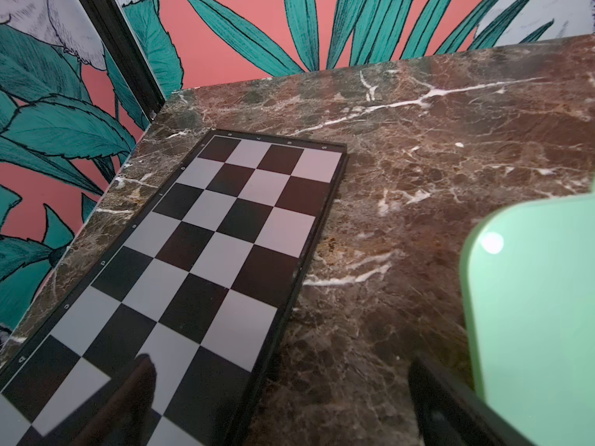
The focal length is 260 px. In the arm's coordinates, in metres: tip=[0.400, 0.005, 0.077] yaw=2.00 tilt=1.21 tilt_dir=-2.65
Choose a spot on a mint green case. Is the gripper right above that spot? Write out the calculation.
Mint green case: at (560, 276)
Where the gripper would land: (299, 400)
Error right in the image ≈ 0.103 m
Error up in the image ≈ 0.021 m
Image right, in the arm's axes = (cos(yaw), sin(yaw)) = (cos(2.00), sin(2.00)) = (-0.416, 0.909)
Image up, in the arm's axes = (-sin(yaw), cos(yaw)) = (-0.909, -0.416)
Move = error right × image right + error up × image up = 0.103 × (-0.416, 0.909) + 0.021 × (-0.909, -0.416) = (-0.062, 0.085) m
New position = tip + move = (0.400, 0.005) + (-0.062, 0.085) = (0.338, 0.090) m
Distance to move = √((-0.062)² + 0.085²) = 0.105 m
Lined up (within 0.02 m)? 0.105 ≥ 0.02, so no
